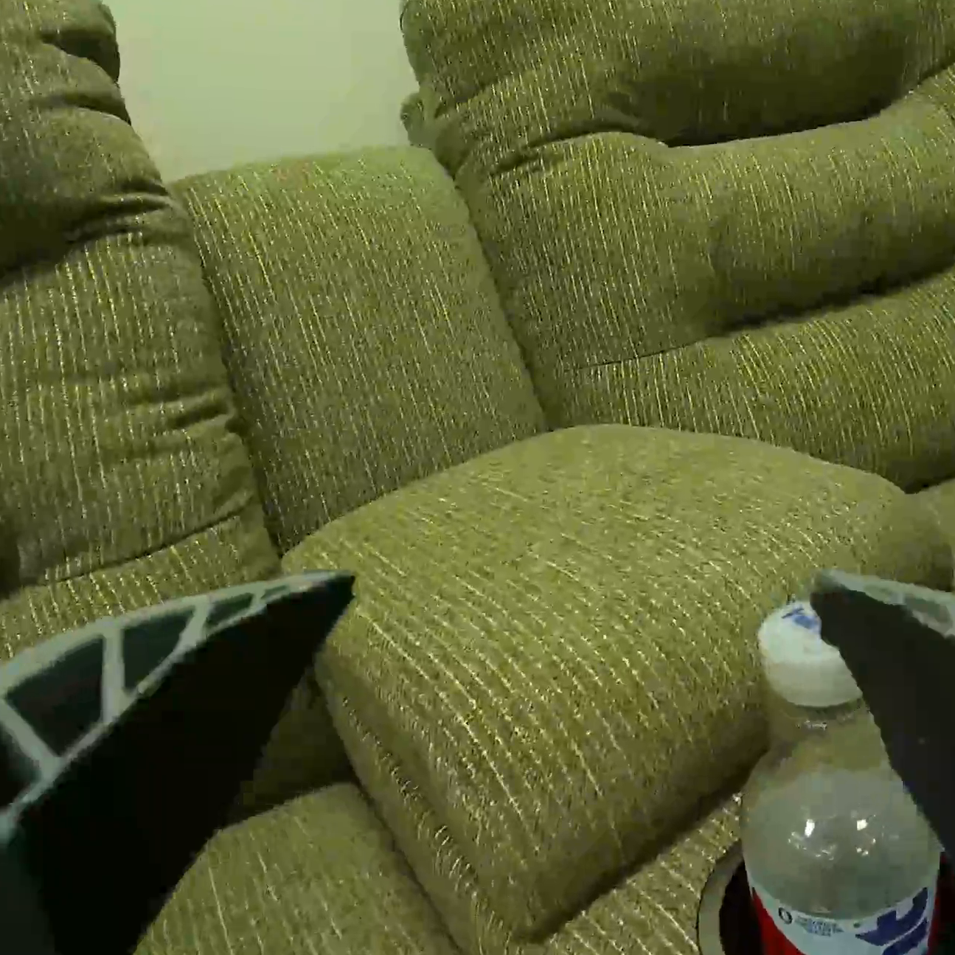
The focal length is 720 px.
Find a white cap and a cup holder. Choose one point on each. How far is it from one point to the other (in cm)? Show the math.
White cap: pixel (804, 668), depth: about 20.3 cm
Cup holder: pixel (726, 922), depth: about 24.7 cm
Difference across the image: about 11.9 cm
Depth difference = 24.7 - 20.3 = 4.4 cm
Distance = sqrt(difference across the image^2 + depth difference^2) = sqrt(11.9^2 + 4.4^2) = 12.7 cm
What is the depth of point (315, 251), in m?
0.651
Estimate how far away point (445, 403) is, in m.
0.682
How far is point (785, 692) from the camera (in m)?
0.207
